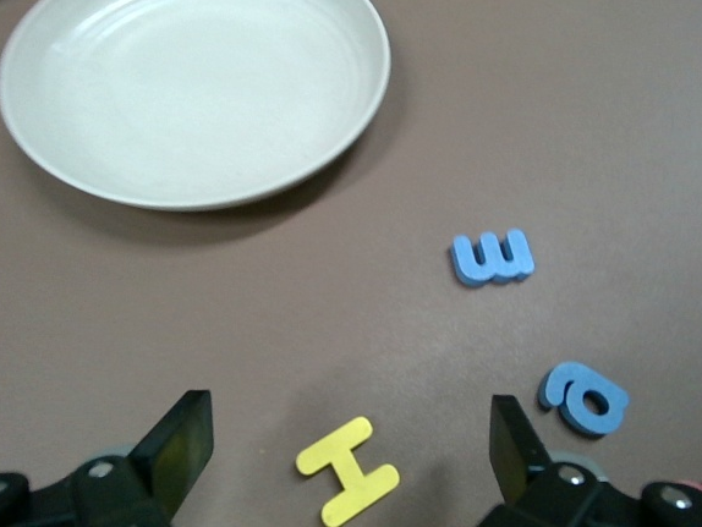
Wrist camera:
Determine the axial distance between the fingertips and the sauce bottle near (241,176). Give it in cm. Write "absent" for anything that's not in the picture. absent
Give a pixel on the cream-beige plate, and its distance along the optical axis in cm. Write "absent" for anything that's not in the picture. (195,69), 27.9 centimetres
